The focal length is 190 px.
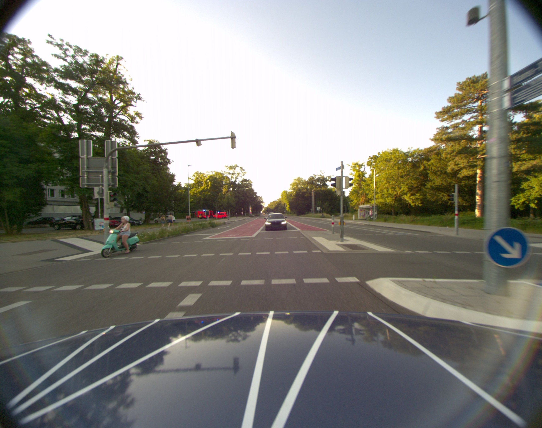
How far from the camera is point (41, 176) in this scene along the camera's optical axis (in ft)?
50.4

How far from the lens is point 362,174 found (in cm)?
6727

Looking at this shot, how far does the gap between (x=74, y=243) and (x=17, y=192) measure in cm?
854

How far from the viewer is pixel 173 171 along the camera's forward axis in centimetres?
2801

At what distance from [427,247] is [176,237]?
52.2 ft

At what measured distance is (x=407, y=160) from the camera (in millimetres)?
42849

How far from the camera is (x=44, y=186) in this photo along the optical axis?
17.9 meters

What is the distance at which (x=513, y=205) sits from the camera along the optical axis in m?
39.6

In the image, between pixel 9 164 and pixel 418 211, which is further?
pixel 418 211

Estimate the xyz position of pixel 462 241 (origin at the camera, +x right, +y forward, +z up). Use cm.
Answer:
(1083, 1083, -145)

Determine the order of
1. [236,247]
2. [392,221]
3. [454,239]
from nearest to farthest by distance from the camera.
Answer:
1. [236,247]
2. [454,239]
3. [392,221]

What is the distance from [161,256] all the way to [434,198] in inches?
2282

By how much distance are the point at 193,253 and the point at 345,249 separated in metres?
6.59

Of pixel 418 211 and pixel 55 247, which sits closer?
pixel 55 247

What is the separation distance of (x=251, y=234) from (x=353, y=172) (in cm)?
7417

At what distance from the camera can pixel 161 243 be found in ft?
39.6

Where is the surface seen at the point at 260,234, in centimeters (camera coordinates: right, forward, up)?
(-89, 1462, -139)

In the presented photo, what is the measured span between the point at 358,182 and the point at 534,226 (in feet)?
185

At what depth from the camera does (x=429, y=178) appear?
55.3m

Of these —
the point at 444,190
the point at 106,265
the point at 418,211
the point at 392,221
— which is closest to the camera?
the point at 106,265

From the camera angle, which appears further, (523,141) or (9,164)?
(523,141)

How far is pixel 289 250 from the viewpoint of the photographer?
809 cm

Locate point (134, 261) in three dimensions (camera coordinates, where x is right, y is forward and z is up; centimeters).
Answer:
(-528, 733, -176)
